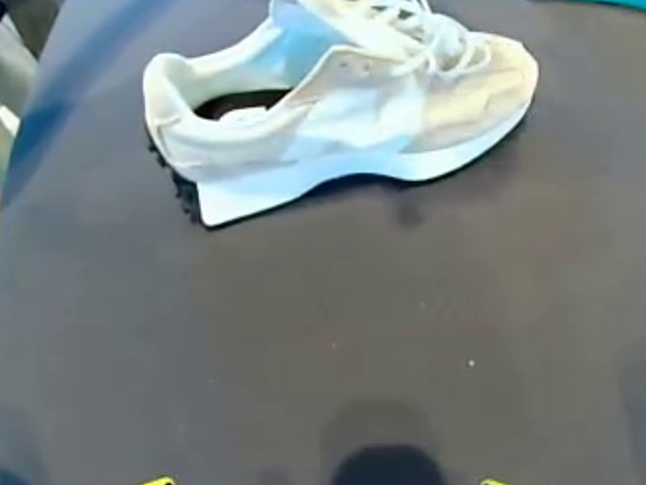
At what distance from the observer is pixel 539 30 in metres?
0.376

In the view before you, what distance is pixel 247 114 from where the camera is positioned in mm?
292

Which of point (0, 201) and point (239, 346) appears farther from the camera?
point (0, 201)

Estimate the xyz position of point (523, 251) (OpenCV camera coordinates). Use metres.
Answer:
(0.138, 0.001, 0.267)

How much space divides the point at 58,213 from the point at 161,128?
194 mm

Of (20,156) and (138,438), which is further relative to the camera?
(20,156)

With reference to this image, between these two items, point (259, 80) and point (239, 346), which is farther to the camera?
point (259, 80)

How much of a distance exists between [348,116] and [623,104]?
295 millimetres

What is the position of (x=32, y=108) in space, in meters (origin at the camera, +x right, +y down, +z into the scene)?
(-0.380, -0.204, 0.444)

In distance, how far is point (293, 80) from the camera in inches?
11.48

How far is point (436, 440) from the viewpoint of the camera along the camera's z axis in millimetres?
221

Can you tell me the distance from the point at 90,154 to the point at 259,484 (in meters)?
0.345

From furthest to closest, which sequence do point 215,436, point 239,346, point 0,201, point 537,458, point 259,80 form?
point 0,201 > point 259,80 > point 239,346 > point 215,436 > point 537,458

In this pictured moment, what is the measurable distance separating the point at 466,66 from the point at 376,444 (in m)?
0.250

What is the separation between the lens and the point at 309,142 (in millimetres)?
251

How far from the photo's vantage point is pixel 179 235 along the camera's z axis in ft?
1.011

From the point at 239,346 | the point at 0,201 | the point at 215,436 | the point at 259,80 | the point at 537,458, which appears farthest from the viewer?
the point at 0,201

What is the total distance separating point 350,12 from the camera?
0.823 ft

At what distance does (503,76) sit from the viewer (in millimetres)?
268

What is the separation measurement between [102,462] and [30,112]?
0.457 meters

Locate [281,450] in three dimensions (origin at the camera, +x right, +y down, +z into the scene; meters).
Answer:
(-0.026, 0.125, 0.230)

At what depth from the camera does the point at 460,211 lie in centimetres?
28.6

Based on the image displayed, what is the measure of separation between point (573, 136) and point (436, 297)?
7.84 inches
